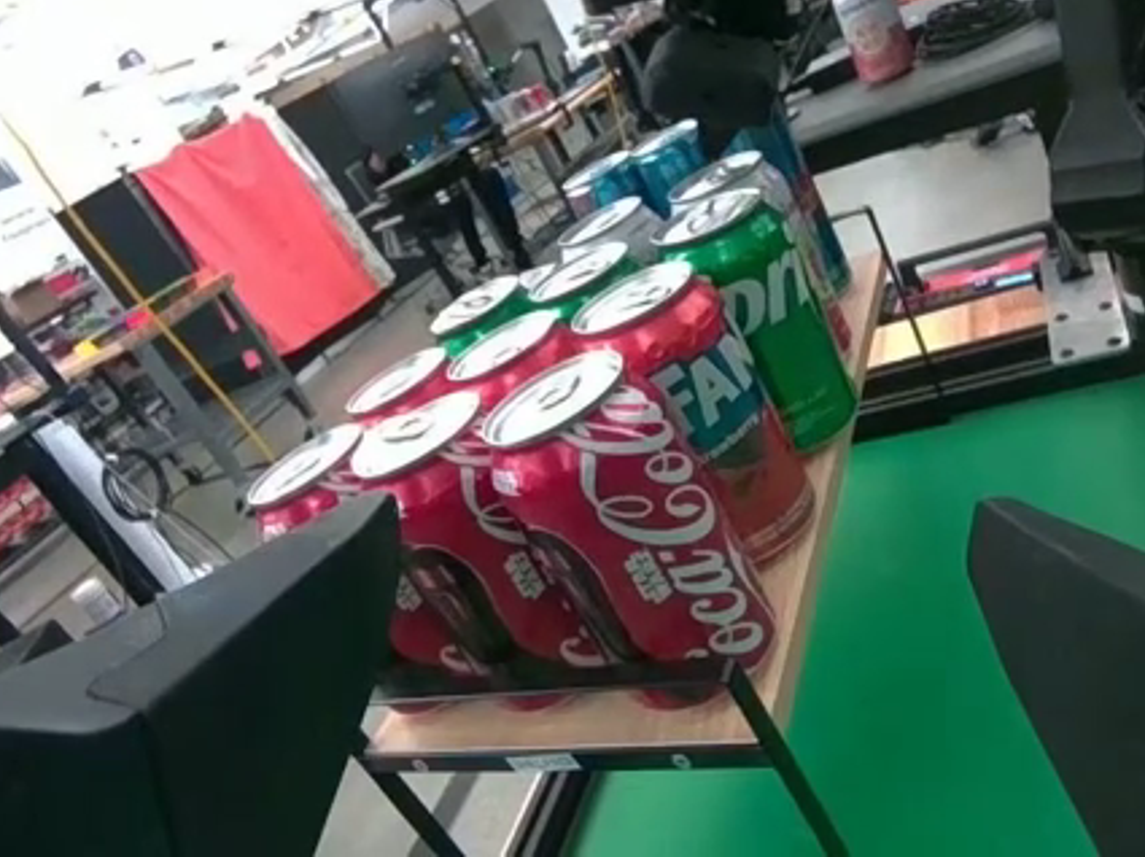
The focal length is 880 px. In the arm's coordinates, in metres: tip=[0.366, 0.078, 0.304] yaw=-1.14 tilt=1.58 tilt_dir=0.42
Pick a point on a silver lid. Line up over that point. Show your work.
Silver lid: pixel (413, 435)
Spot straight below the gripper: below the picture
Offset right in the picture ≈ -0.105 m
Offset up in the picture ≈ 0.199 m
Picture right, in the arm's axes = (cos(yaw), sin(yaw)) = (cos(-1.14), sin(-1.14)) = (0.418, -0.909)
Picture up, in the arm's axes = (-sin(yaw), cos(yaw)) = (0.909, 0.418)
Move = offset right × picture right + offset up × picture up = -0.105 × (0.418, -0.909) + 0.199 × (0.909, 0.418) = (0.137, 0.179) m
Target = tip + move = (0.366, 0.078) + (0.137, 0.179) = (0.503, 0.257) m
Distance to move = √(0.137² + 0.179²) = 0.225 m
Lined up before the move (within 0.02 m)? 0.225 ≥ 0.02, so no
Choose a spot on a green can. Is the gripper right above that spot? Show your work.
Green can: pixel (728, 235)
Spot straight below the gripper: below the picture
Offset right in the picture ≈ 0.032 m
Offset up in the picture ≈ 0.278 m
Picture right, in the arm's axes = (cos(yaw), sin(yaw)) = (cos(-1.14), sin(-1.14)) = (0.418, -0.909)
Picture up, in the arm's axes = (-sin(yaw), cos(yaw)) = (0.909, 0.418)
Move = offset right × picture right + offset up × picture up = 0.032 × (0.418, -0.909) + 0.278 × (0.909, 0.418) = (0.266, 0.087) m
Target = tip + move = (0.366, 0.078) + (0.266, 0.087) = (0.632, 0.165) m
Distance to move = √(0.266² + 0.087²) = 0.280 m
Lined up (within 0.02 m)? 0.280 ≥ 0.02, so no
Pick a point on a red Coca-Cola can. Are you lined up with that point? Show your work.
Red Coca-Cola can: pixel (604, 481)
Spot straight below the gripper: below the picture
Offset right in the picture ≈ -0.039 m
Offset up in the picture ≈ 0.148 m
Picture right, in the arm's axes = (cos(yaw), sin(yaw)) = (cos(-1.14), sin(-1.14)) = (0.418, -0.909)
Picture up, in the arm's axes = (-sin(yaw), cos(yaw)) = (0.909, 0.418)
Move = offset right × picture right + offset up × picture up = -0.039 × (0.418, -0.909) + 0.148 × (0.909, 0.418) = (0.118, 0.097) m
Target = tip + move = (0.366, 0.078) + (0.118, 0.097) = (0.484, 0.175) m
Distance to move = √(0.118² + 0.097²) = 0.153 m
Lined up (within 0.02 m)? 0.153 ≥ 0.02, so no
